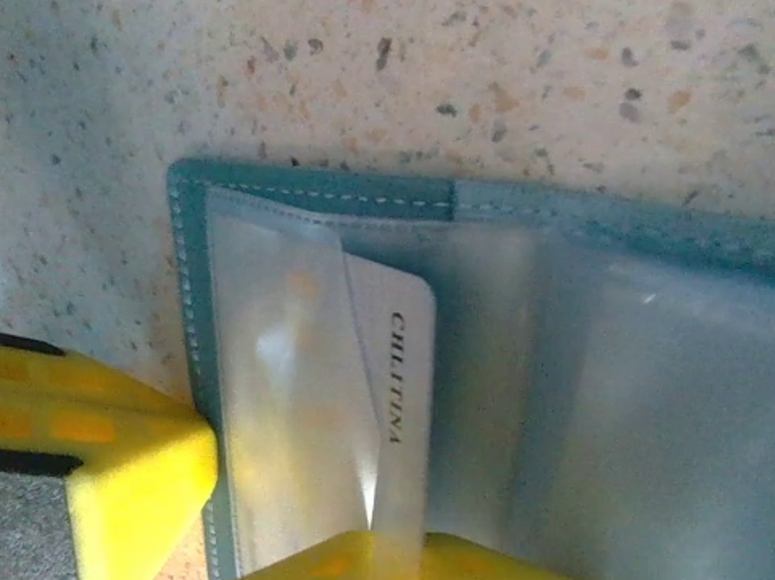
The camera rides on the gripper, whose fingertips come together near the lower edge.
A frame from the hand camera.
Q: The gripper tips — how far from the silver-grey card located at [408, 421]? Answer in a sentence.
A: Measured from the fingertips, the silver-grey card located at [408, 421] is 0.023 meters away.
